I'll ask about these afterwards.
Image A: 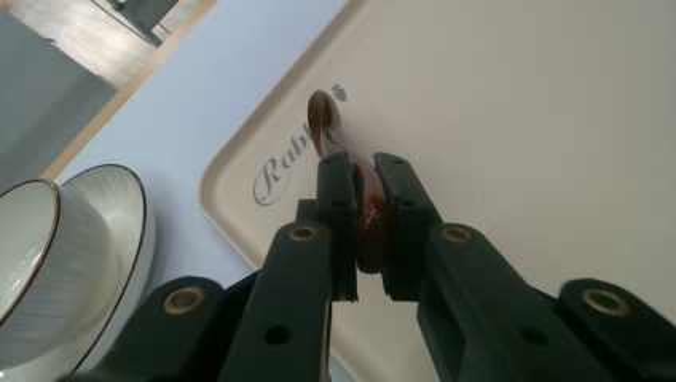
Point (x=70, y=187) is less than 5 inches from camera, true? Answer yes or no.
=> No.
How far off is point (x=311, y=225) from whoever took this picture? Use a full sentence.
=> Along the camera's viewing axis, point (x=311, y=225) is 3.2 inches out.
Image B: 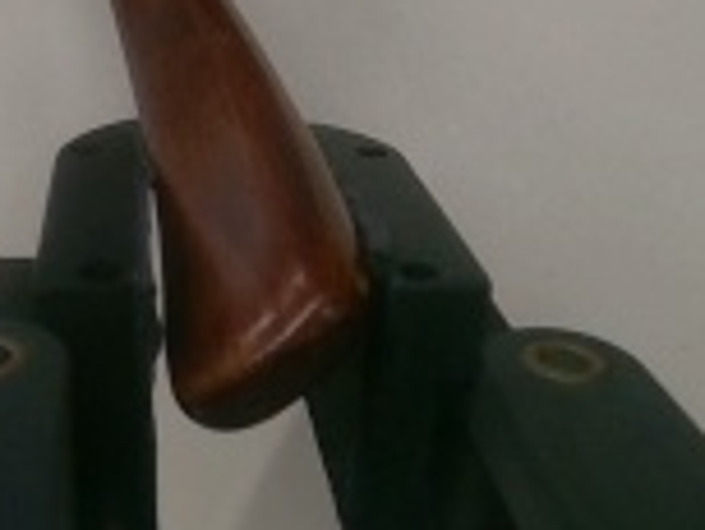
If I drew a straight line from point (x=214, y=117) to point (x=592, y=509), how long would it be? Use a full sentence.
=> A straight line from point (x=214, y=117) to point (x=592, y=509) would be 2.0 inches long.
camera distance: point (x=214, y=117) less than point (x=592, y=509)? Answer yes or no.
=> No.
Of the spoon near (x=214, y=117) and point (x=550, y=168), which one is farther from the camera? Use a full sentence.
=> When point (x=550, y=168) and the spoon near (x=214, y=117) are compared by camera distance, the farther is point (x=550, y=168).
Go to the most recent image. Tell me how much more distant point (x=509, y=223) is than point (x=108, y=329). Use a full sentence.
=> The camera's distance to point (x=509, y=223) is greater than its distance to point (x=108, y=329) by 2.7 inches.
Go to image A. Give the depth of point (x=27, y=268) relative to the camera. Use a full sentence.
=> The estimated depth of point (x=27, y=268) from the camera is 9.6 inches.
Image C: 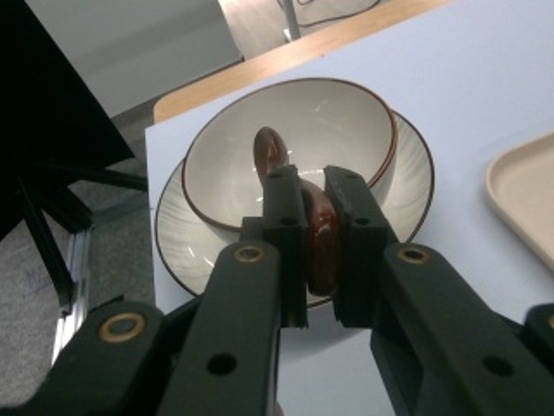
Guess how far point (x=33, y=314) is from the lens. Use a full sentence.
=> From where the picture was taken, point (x=33, y=314) is about 47.3 inches away.
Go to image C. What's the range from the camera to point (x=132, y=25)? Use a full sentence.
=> The estimated depth of point (x=132, y=25) from the camera is 60.8 inches.
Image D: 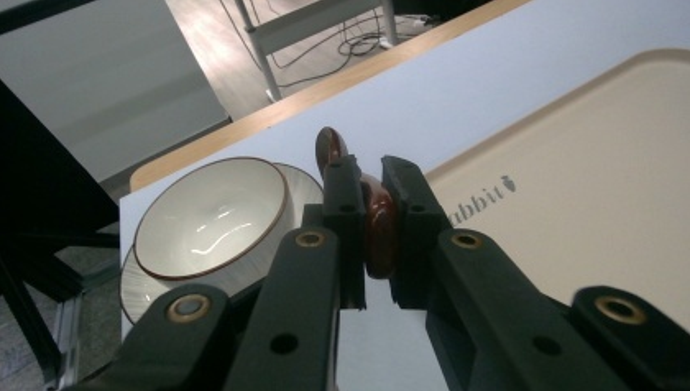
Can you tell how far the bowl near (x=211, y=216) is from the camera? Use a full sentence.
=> The bowl near (x=211, y=216) has a depth from the camera of 11.7 inches.
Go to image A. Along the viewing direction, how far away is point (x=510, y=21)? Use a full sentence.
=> Point (x=510, y=21) lies at roughly 8.4 inches from the camera.
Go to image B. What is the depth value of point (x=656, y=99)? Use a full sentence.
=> The range from the camera to point (x=656, y=99) is 5.9 inches.
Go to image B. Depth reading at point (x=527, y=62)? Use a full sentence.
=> In camera coordinates, point (x=527, y=62) has a depth of 6.0 inches.
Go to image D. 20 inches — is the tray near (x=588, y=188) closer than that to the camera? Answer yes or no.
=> Yes.
